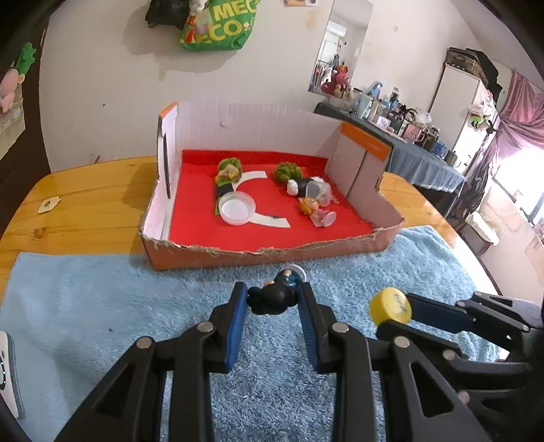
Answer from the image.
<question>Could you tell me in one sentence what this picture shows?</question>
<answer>An open box with a red inside and several small objects in it sits on a table partly covered by a blue cloth, with black gripper parts in front and a cluttered room behind.</answer>
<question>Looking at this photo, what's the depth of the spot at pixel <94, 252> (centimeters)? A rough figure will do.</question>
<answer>Approximately 17 centimetres.</answer>
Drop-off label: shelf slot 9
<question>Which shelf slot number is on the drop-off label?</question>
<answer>The drop-off label says shelf slot 9.</answer>
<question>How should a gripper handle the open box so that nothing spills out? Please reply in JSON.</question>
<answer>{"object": "open box", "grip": "hold a side wall gently without crushing it", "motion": "keep it level and slide it slowly", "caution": "small loose items are inside"}</answer>
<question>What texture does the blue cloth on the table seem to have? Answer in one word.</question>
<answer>Fluffy</answer>
